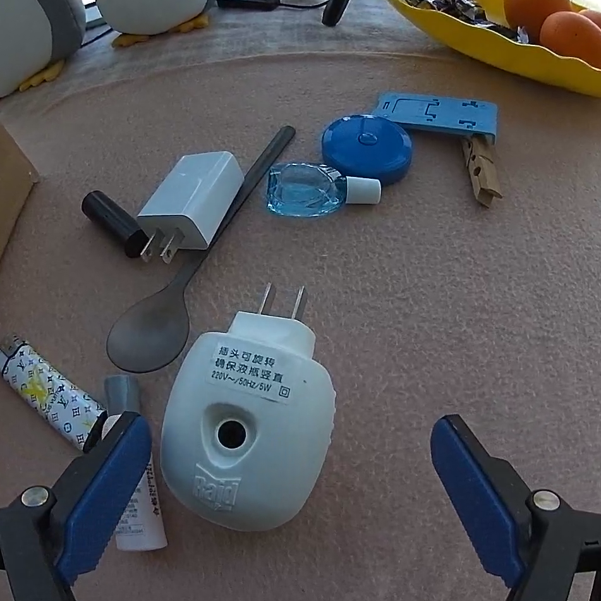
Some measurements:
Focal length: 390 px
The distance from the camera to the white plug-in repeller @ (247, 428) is 10.8 centimetres.
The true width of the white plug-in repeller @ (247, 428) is 4.9 centimetres.
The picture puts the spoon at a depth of 16.9 centimetres.
